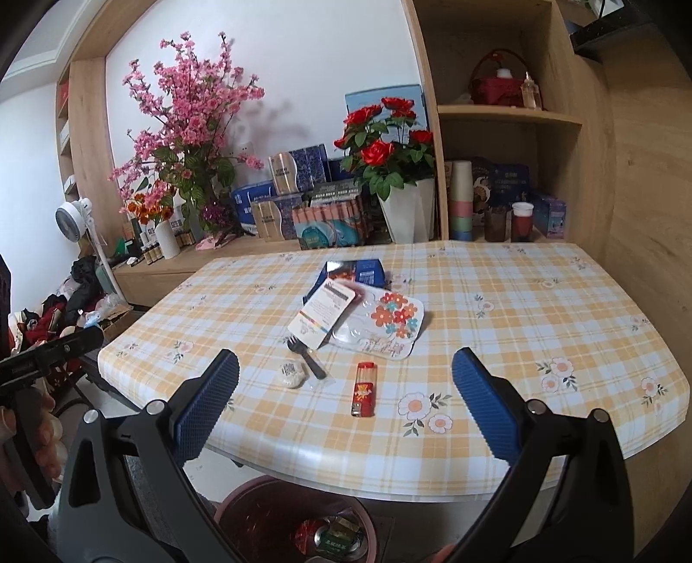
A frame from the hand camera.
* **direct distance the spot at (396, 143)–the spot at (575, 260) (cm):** 54.8
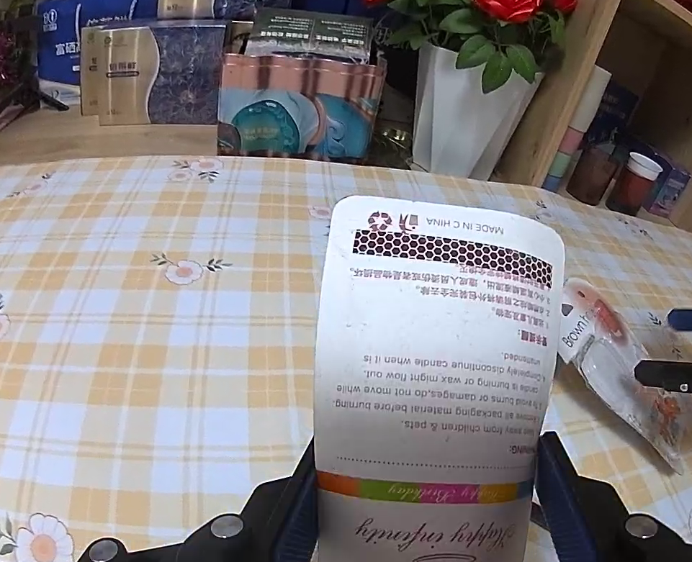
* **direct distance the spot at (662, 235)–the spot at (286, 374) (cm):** 65.9
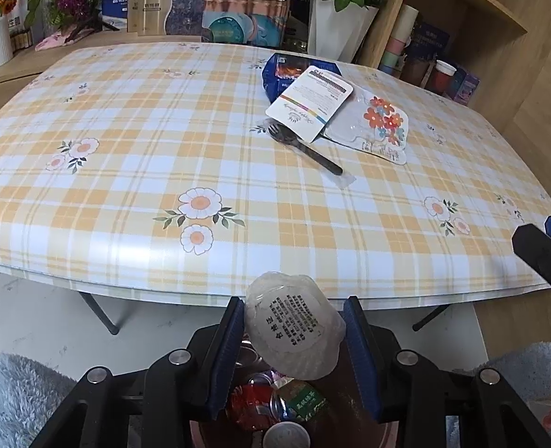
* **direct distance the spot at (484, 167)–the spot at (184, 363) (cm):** 56.1
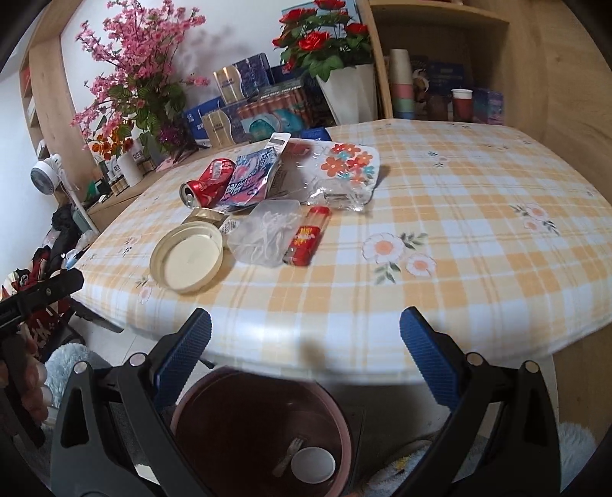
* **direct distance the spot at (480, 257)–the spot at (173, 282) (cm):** 30.2
